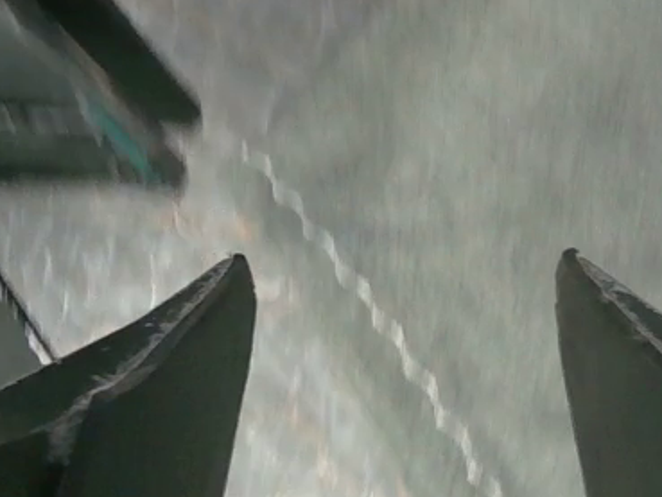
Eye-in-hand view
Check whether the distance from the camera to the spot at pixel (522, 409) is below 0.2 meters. no
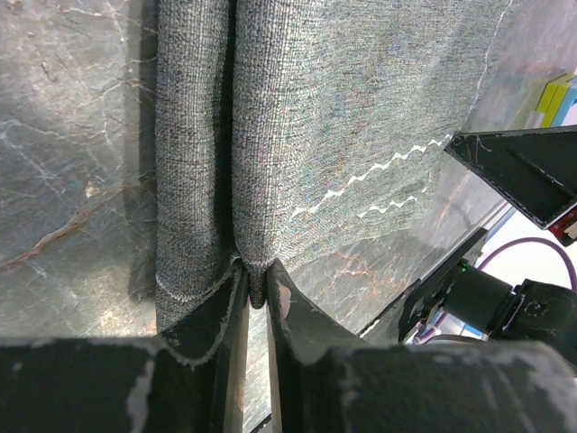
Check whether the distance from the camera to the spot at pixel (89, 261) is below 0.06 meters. no
